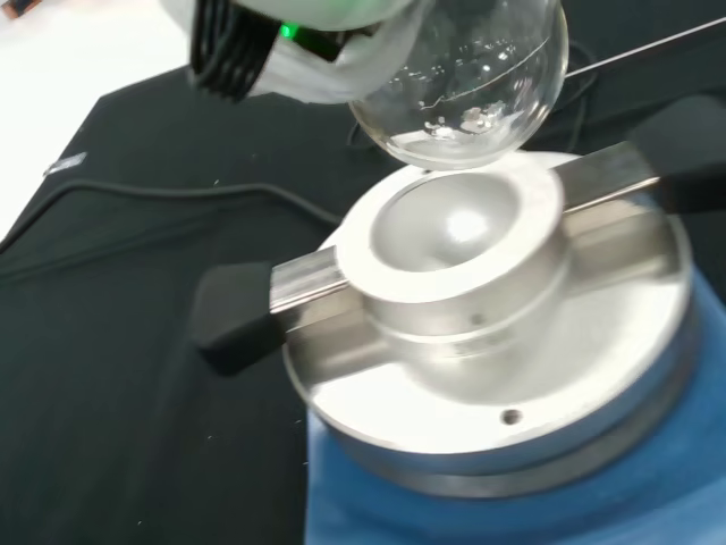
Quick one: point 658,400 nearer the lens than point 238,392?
Yes
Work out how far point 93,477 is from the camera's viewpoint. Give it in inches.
14.4
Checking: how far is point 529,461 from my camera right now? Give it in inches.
8.1
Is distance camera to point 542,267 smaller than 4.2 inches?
No
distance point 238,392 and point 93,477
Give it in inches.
3.4
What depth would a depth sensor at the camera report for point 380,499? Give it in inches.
9.2
